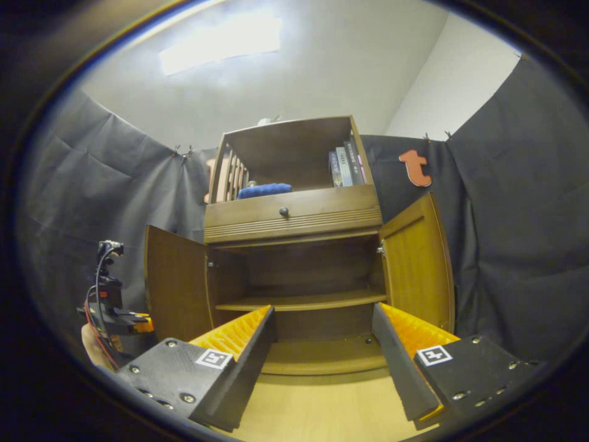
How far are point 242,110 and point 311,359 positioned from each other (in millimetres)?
2735

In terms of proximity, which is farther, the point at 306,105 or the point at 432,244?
the point at 306,105

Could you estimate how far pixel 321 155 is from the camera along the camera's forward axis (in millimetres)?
1009

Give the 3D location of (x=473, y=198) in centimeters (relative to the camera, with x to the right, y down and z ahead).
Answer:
(107.9, -16.9, 82.5)

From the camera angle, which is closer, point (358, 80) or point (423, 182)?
point (423, 182)

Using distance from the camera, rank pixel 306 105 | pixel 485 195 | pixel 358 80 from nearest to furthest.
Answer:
pixel 485 195 < pixel 358 80 < pixel 306 105

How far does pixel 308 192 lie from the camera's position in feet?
1.993

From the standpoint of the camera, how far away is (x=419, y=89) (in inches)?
56.36

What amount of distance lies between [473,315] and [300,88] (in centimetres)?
286.5

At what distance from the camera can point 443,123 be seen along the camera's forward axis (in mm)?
1181

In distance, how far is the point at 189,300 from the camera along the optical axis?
1.527 feet

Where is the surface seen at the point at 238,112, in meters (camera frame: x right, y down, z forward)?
(-0.763, -1.549, 2.071)

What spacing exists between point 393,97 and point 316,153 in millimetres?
2046

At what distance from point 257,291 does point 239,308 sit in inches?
12.91

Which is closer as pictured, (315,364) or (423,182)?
(315,364)

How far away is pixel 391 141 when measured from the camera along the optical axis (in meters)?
1.118

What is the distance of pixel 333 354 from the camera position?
2.109ft

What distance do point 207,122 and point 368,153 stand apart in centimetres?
218.9

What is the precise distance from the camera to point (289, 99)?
1.986m

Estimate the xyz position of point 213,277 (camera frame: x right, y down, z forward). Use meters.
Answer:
(-0.288, 0.216, 0.620)

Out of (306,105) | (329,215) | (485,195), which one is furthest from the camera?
(306,105)

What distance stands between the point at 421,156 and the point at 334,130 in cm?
69.3

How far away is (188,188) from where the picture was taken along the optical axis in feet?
3.442
